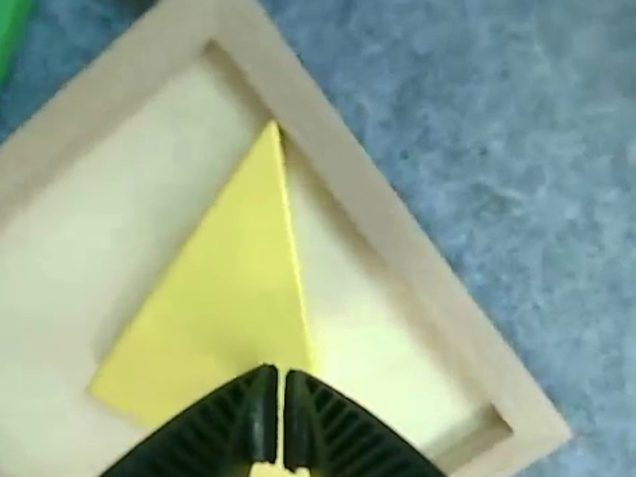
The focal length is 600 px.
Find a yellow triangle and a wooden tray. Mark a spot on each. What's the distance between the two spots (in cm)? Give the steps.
Yellow triangle: at (224, 311), depth ≈ 12.5 cm
Wooden tray: at (3, 297), depth ≈ 12.8 cm
Gap across the image ≈ 4.7 cm
Depth gap = 12.8 − 12.5 = 0.3 cm
Distance = √(gap across the image² + depth gap²) = √(4.7² + 0.3²) = 4.7 cm
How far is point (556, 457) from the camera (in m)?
0.145
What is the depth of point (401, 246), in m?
0.120
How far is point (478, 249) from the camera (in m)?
0.129
